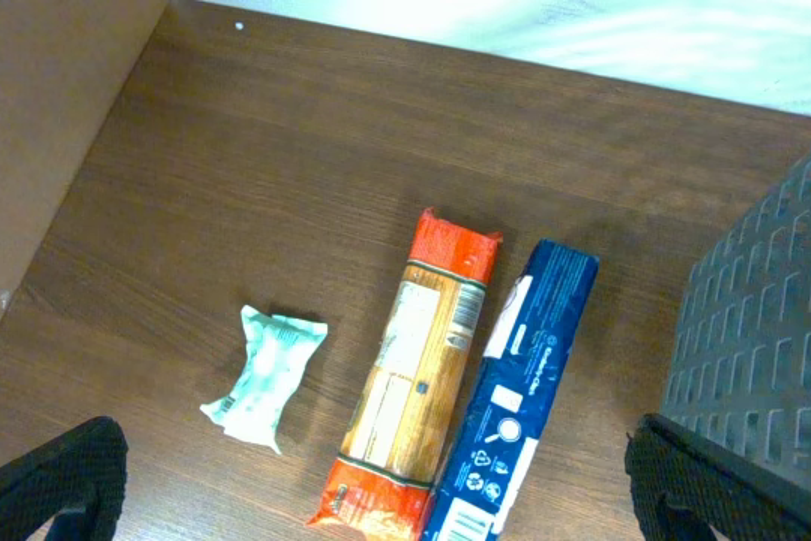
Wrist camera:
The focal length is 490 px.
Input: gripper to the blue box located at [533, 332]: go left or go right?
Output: Right.
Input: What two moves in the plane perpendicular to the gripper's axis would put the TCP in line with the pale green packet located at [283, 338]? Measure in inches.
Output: 4.1 in left and 7.1 in down.
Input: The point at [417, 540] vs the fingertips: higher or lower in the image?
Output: Lower.
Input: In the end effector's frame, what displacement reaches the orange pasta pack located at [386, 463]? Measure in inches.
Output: 0.3 in left, 9.9 in down and 8.8 in forward.
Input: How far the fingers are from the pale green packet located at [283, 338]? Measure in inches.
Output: Approximately 14.6 in.
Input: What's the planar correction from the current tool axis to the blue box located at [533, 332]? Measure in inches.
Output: 4.3 in right and 5.7 in down.
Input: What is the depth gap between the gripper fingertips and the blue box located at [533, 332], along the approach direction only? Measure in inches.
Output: Approximately 10.2 in.
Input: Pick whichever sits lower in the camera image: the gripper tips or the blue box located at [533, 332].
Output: The gripper tips.
